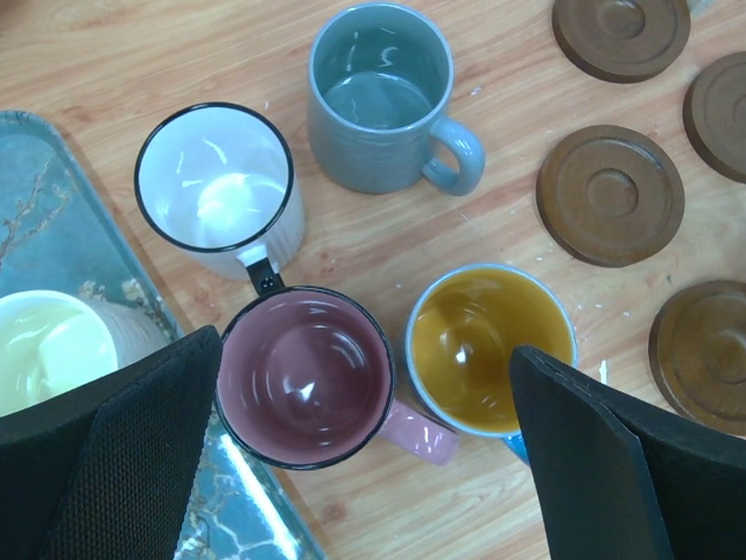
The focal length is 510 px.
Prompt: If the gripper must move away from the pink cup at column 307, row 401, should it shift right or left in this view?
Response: right

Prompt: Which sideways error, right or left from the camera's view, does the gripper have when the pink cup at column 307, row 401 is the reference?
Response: right

